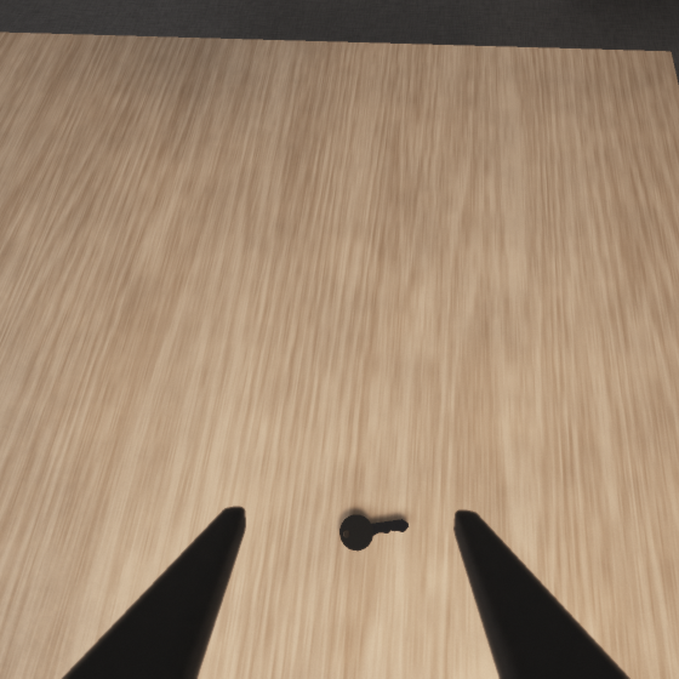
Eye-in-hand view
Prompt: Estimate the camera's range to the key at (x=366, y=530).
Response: about 10.8 inches

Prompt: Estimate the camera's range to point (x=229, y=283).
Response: about 13.6 inches

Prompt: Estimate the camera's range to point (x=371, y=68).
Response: about 16.7 inches

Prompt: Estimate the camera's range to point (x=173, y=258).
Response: about 14.0 inches

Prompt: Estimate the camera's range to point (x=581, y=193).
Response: about 14.2 inches

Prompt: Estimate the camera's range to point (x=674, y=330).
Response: about 12.4 inches

